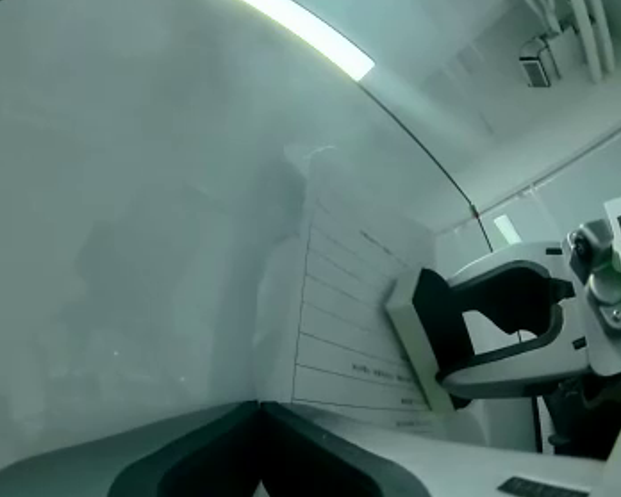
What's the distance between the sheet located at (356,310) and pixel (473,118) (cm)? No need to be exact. They're about 206 centimeters apart.
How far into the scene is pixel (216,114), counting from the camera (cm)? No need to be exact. It's about 18 centimeters away.
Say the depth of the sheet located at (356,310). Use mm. Its depth is about 163 millimeters.
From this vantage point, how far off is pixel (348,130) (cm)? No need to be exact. Looks like 34 centimeters.
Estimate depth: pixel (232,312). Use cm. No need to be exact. It's roughly 12 centimeters from the lens.
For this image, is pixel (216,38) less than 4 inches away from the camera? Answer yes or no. no
